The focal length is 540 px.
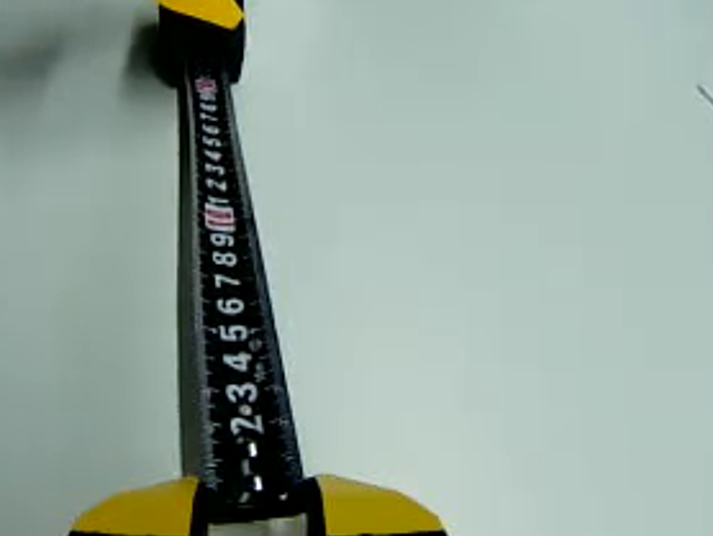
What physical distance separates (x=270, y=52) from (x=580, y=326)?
225 millimetres

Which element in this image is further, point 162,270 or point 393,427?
point 162,270

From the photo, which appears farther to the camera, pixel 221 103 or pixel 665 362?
pixel 221 103

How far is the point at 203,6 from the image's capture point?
9.04 inches

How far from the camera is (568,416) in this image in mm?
165

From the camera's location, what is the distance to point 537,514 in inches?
5.63

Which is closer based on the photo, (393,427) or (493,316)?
(393,427)

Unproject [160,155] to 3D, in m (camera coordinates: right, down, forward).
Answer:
(-0.086, -0.050, 0.225)

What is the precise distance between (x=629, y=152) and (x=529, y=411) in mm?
182

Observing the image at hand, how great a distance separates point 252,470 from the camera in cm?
12.0

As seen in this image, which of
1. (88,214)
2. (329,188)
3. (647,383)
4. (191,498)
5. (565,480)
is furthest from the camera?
(329,188)

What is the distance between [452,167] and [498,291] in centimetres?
7.0

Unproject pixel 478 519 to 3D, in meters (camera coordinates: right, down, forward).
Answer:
(0.037, 0.071, 0.141)

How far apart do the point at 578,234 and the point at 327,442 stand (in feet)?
0.46

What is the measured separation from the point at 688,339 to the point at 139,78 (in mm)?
297

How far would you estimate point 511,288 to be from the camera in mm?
198

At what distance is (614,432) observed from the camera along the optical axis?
16.3cm

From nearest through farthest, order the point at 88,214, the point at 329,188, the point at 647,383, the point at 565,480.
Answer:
the point at 565,480, the point at 647,383, the point at 88,214, the point at 329,188

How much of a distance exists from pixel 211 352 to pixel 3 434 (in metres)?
0.07

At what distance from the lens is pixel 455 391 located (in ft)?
0.55

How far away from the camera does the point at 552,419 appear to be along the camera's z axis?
164mm

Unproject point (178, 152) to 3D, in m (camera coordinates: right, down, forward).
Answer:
(-0.078, -0.051, 0.227)

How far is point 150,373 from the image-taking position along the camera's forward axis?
0.16m
